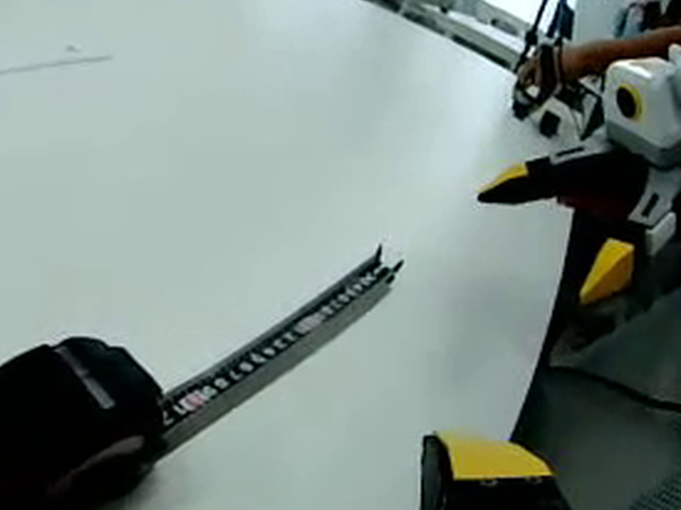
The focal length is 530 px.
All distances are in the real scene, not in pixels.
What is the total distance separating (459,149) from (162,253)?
1.777 feet

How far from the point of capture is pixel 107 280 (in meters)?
0.298

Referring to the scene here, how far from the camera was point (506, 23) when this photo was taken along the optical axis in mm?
5097

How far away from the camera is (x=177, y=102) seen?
52.8cm

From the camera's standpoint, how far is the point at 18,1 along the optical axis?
63.7 cm

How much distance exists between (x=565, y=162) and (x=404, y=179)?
0.237 meters

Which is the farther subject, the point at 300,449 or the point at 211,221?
the point at 211,221

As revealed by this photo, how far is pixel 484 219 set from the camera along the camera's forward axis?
59.6 cm

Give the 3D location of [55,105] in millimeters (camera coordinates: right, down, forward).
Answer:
(-269, -143, 431)

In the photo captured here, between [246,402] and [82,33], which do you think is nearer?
[246,402]

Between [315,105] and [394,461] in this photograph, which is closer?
[394,461]

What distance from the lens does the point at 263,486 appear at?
24.1cm

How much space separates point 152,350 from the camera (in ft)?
0.900

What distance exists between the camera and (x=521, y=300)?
0.484 meters

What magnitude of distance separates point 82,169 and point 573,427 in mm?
415

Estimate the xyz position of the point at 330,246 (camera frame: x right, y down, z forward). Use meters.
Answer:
(-0.008, -0.007, 0.428)

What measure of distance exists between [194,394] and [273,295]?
0.110m

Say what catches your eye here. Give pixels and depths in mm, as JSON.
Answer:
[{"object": "case", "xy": [50, 439], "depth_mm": 135}]
